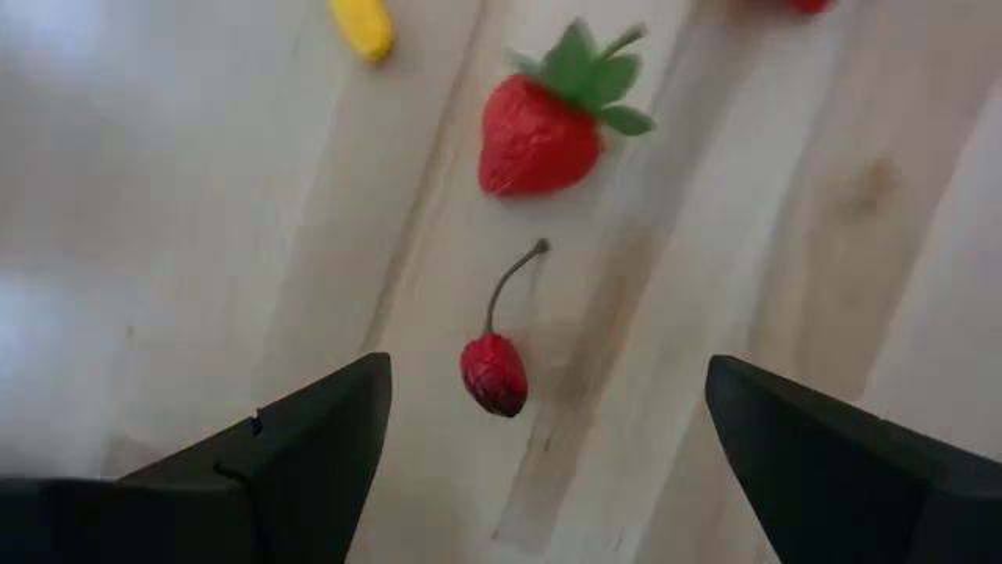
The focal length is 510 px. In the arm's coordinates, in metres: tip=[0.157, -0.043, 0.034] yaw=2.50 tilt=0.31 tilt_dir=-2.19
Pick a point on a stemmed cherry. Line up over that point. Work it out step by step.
Stemmed cherry: at (495, 372)
Where the gripper would land: (541, 346)
Error right in the picture: about -0.013 m
Error up in the picture: about -0.005 m
Picture right, in the arm's axes = (cos(yaw), sin(yaw)) = (cos(2.50), sin(2.50)) = (-0.801, 0.598)
Picture up, in the arm's axes = (-sin(yaw), cos(yaw)) = (-0.598, -0.801)
Move = error right * picture right + error up * picture up = -0.013 * (-0.801, 0.598) + (-0.005) * (-0.598, -0.801) = (0.013, -0.004) m
Goal = tip + move = (0.157, -0.043) + (0.013, -0.004) = (0.170, -0.047) m
Length of the move = sqrt(0.013^2 + (-0.004)^2) = 0.014 m
Already lined up (within 0.02 m)? 0.014 < 0.02, so yes
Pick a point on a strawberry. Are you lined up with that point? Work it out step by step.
Strawberry: at (540, 133)
Where the gripper would land: (541, 346)
Error right in the picture: about -0.001 m
Error up in the picture: about 0.055 m
Picture right, in the arm's axes = (cos(yaw), sin(yaw)) = (cos(2.50), sin(2.50)) = (-0.801, 0.598)
Picture up, in the arm's axes = (-sin(yaw), cos(yaw)) = (-0.598, -0.801)
Move = error right * picture right + error up * picture up = -0.001 * (-0.801, 0.598) + 0.055 * (-0.598, -0.801) = (-0.032, -0.045) m
Goal = tip + move = (0.157, -0.043) + (-0.032, -0.045) = (0.125, -0.088) m
Length of the move = sqrt((-0.032)^2 + (-0.045)^2) = 0.055 m
Lined up (within 0.02 m)? 0.055 >= 0.02, so no
